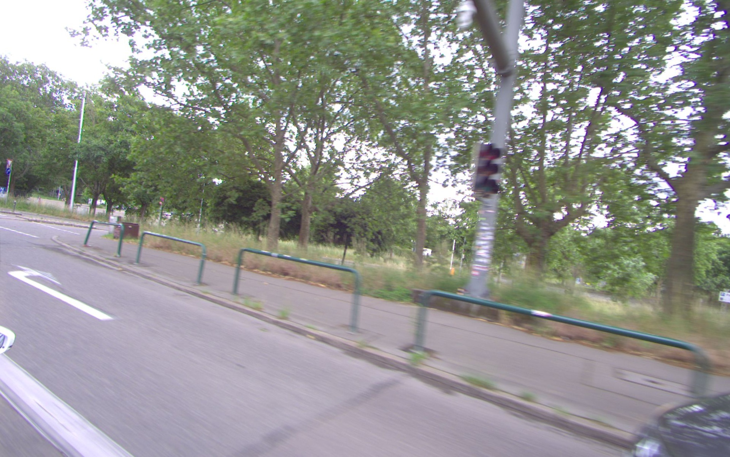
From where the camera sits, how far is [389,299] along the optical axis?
8907mm

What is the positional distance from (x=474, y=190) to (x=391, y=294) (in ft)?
11.0

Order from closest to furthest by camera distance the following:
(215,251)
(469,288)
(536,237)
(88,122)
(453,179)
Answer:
(469,288) < (215,251) < (536,237) < (453,179) < (88,122)

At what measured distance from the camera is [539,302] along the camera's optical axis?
8.37 meters

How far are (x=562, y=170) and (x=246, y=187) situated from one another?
18.5 meters

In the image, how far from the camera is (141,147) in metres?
17.5

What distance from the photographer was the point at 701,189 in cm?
942

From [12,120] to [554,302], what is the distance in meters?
46.7

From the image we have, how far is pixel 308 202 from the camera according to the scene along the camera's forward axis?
21.9 metres

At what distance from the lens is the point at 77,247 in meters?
12.1

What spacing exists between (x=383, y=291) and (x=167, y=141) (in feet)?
39.5

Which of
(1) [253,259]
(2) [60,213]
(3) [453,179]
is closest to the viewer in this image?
(1) [253,259]

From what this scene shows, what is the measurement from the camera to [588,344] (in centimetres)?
686

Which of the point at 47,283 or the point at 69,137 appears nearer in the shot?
the point at 47,283

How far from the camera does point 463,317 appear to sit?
795 cm

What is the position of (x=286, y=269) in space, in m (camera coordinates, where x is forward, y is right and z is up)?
(10.68, -2.27, -0.83)

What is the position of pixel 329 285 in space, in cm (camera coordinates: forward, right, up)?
(1004, -98, -121)

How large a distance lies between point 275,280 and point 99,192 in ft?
132

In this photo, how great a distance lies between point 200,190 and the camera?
23.3 m

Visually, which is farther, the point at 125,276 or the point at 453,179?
the point at 453,179

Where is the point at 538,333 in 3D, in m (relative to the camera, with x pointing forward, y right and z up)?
(7.17, 3.29, -1.74)

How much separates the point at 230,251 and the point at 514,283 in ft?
29.7

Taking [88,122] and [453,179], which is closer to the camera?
[453,179]
